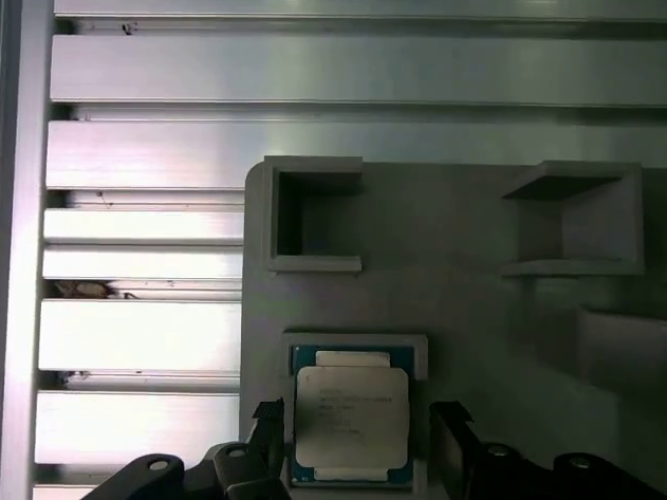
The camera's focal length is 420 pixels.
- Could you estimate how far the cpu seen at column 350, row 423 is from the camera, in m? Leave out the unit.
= 0.158
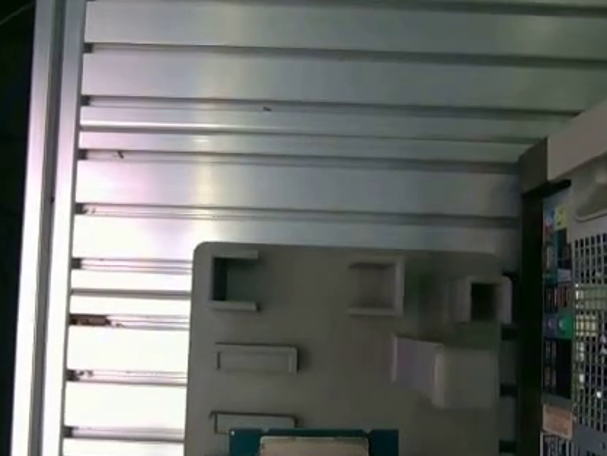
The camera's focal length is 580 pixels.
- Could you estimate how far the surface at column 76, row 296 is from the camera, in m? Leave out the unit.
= 0.402
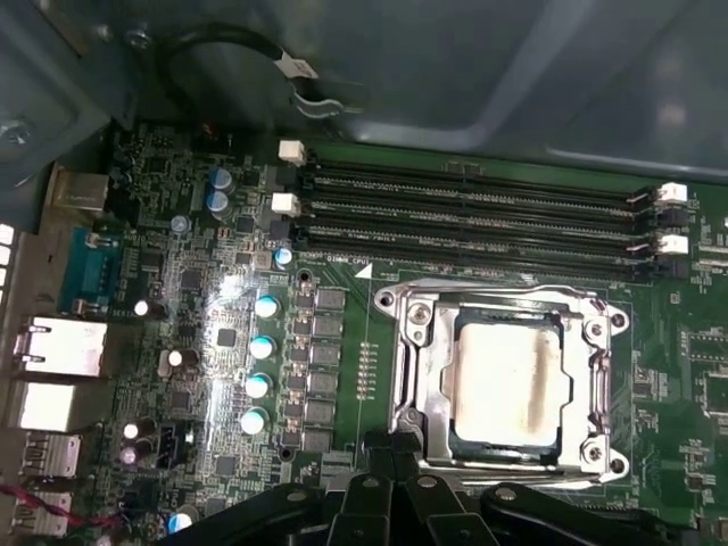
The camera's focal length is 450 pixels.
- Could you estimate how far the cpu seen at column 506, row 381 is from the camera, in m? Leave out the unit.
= 0.169
